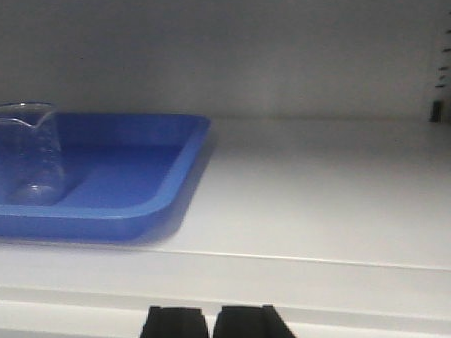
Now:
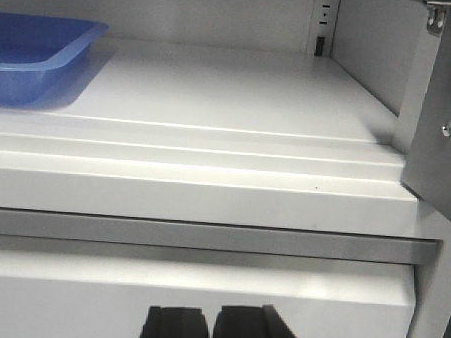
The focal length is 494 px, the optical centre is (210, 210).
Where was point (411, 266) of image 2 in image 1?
out of view
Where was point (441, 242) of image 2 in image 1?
out of view
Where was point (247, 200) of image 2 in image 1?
out of view
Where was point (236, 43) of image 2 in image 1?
[342, 112]
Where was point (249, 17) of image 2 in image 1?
[355, 85]
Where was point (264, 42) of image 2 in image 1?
[373, 109]
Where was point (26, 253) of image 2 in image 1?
out of view
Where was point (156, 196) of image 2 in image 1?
out of view
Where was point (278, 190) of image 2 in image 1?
out of view
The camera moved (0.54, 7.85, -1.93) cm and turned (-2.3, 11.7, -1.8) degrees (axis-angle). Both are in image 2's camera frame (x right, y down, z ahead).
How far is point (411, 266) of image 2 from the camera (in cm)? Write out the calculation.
Same point in image 1: out of view, so can't triangulate
Estimated depth ~ 31.3 cm
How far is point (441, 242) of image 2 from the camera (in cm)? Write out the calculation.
Same point in image 1: out of view, so can't triangulate
Estimated depth ~ 29.4 cm
